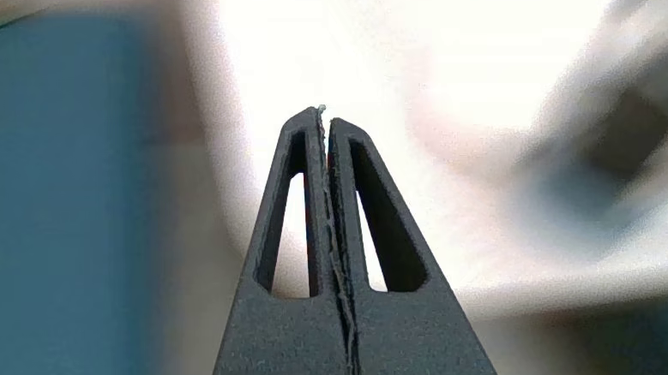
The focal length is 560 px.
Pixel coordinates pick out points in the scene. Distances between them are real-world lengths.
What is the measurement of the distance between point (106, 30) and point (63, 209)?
62.1 cm

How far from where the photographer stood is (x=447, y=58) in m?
0.62

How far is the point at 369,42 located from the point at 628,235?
45.7 centimetres

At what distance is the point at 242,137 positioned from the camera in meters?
0.64

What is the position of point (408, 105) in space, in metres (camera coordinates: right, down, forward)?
(0.100, -0.114, 0.780)

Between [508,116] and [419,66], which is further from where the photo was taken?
[419,66]

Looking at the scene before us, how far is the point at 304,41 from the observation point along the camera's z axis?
33.78 inches

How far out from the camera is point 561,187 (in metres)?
0.62

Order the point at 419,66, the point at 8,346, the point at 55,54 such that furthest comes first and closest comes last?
the point at 55,54 → the point at 419,66 → the point at 8,346

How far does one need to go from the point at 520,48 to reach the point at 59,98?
2.890ft

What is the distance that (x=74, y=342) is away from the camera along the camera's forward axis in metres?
0.69

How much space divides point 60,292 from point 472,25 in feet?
2.03

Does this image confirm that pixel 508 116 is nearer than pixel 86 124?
Yes

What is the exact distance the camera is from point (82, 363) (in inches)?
26.64

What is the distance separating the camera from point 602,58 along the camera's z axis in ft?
1.83

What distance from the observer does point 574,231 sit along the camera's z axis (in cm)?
59.8

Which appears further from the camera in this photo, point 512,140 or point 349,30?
point 349,30

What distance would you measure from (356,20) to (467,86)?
39.8cm

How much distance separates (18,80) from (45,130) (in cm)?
18.8

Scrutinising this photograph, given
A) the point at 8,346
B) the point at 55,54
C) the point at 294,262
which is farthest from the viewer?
the point at 55,54

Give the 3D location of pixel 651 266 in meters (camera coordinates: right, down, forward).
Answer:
(0.333, 0.082, 0.640)

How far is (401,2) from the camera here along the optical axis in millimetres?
1043

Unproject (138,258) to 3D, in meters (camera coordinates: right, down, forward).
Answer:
(-0.292, 0.105, 0.817)
